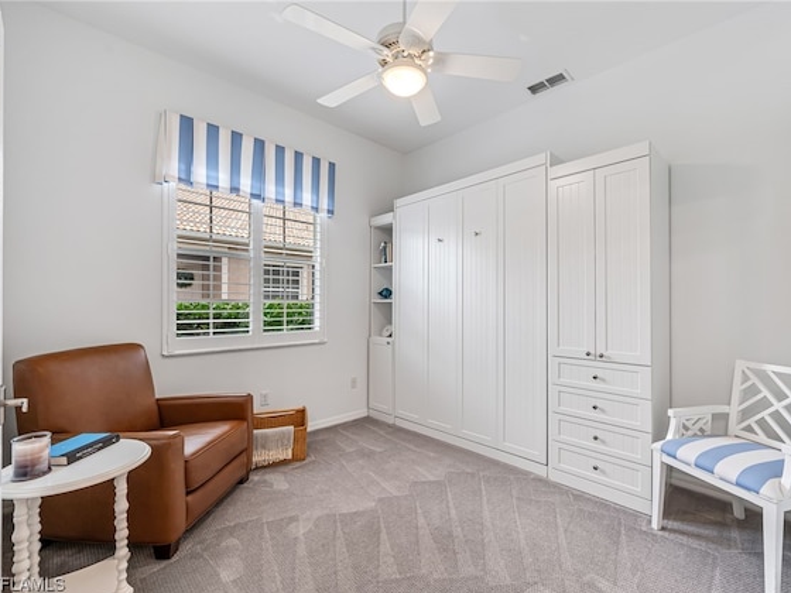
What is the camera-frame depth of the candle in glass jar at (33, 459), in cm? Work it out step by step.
Edge pixels: (31, 432), (31, 480)
Real size parallel to the image plane ≈ 16.4 cm
Size in pixels = 480 - 432 = 48 px
Focal length ≈ 400 px
Depth = focal length × real size / size in pixels = 400 × 16.4 / 48 = 136.7 cm
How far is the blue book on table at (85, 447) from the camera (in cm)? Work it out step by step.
Edge pixels: (49, 462), (120, 435)
Real size parallel to the image plane ≈ 29.4 cm
Size in pixels = √((120 - 49)² + (462 - 435)²) = 76 px
Depth = focal length × real size / size in pixels = 400 × 29.4 / 76 = 154.7 cm
